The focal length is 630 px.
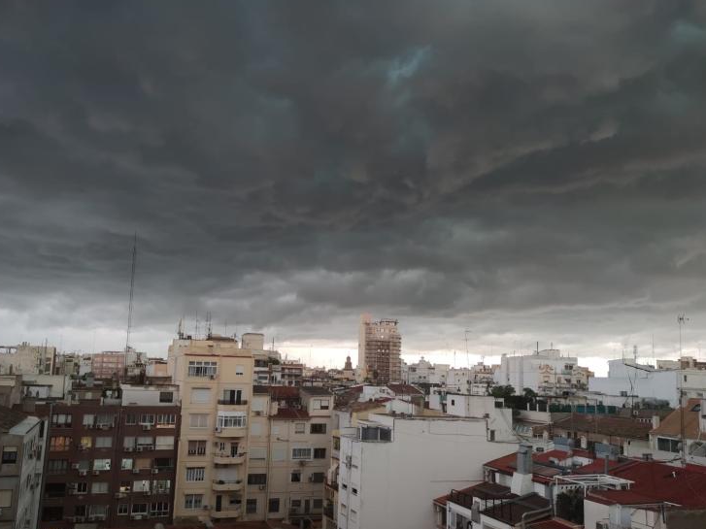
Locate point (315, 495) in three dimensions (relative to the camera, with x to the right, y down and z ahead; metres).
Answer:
(-3.79, 22.99, 61.74)

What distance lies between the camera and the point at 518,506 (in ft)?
107

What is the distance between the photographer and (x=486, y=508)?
33.7 metres

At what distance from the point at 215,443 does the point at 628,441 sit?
138 ft

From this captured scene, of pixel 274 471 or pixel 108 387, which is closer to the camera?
pixel 274 471

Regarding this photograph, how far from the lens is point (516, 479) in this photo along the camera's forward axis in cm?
3622

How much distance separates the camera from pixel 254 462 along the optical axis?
60.4 m

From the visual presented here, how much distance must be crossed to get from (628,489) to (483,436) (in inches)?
663

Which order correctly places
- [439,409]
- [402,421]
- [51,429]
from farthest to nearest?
[439,409] → [51,429] → [402,421]

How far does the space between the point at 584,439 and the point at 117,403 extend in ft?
161

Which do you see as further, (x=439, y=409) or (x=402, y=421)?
(x=439, y=409)

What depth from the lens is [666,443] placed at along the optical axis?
2319 inches

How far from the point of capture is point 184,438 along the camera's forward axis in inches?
2292

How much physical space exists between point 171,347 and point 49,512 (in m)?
23.0

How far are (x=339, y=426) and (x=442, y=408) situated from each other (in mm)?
20315

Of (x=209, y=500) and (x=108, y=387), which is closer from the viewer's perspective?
(x=209, y=500)

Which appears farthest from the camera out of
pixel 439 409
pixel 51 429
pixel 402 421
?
pixel 439 409

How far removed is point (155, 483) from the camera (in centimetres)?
5658

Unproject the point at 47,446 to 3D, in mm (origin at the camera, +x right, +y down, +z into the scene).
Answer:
(-26766, 15925, 53782)

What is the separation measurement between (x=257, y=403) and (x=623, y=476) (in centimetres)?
3666

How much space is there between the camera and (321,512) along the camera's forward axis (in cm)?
6177

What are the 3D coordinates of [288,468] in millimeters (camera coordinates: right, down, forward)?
(-6338, 20127, 61203)

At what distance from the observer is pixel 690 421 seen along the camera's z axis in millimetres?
61472
